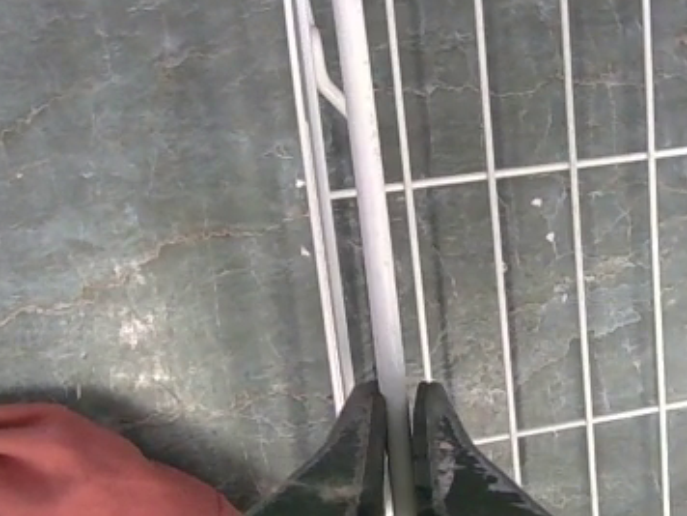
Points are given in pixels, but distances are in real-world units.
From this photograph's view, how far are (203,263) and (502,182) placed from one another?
0.111m

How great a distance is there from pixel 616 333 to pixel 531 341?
0.114ft

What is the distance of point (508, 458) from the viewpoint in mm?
287

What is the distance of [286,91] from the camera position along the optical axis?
263mm

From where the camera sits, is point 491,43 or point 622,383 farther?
point 622,383

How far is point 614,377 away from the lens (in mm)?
287

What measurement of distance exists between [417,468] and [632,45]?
0.217 m

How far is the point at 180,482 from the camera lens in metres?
0.252

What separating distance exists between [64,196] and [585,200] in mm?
184

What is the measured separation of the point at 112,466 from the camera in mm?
245

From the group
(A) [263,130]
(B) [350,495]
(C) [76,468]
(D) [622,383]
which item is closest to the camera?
(B) [350,495]

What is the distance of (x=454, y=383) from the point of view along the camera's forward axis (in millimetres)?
282

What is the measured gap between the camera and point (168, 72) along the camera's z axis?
0.851 feet

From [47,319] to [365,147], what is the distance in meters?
0.181

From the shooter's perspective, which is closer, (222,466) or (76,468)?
(76,468)

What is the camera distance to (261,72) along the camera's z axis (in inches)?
10.30

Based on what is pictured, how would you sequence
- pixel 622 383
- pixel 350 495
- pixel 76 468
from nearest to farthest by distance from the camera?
pixel 350 495
pixel 76 468
pixel 622 383

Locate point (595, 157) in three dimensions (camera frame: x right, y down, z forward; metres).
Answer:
(0.094, -0.037, 0.275)

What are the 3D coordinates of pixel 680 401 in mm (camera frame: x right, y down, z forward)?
(136, 58, 291)

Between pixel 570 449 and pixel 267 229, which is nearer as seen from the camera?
pixel 267 229

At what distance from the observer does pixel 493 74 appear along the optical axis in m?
0.268

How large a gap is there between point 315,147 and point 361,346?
0.240 ft

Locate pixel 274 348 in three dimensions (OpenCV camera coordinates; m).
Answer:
(-0.024, 0.033, 0.274)
